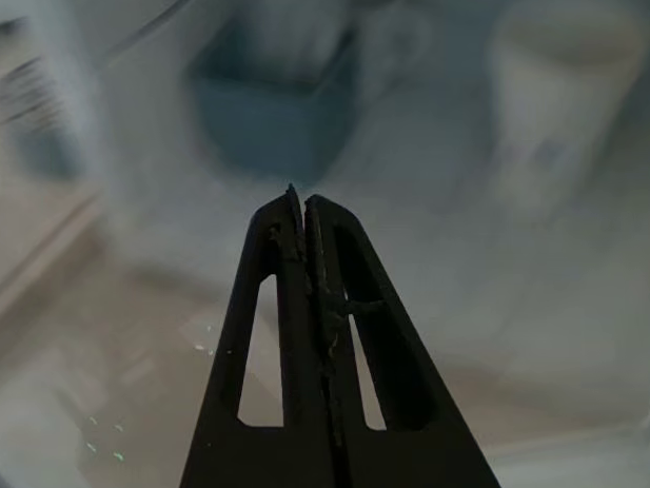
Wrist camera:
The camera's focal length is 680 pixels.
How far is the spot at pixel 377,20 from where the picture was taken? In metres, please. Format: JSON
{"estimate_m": 0.462}
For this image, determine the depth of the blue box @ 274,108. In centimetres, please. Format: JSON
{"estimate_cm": 39.9}
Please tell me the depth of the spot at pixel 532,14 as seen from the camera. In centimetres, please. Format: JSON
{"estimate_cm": 44.5}
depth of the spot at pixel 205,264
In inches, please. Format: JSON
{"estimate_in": 16.5}
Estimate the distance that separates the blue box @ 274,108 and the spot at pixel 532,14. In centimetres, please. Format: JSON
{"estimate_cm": 17.5}
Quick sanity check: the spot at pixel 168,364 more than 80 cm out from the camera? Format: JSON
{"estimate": false}
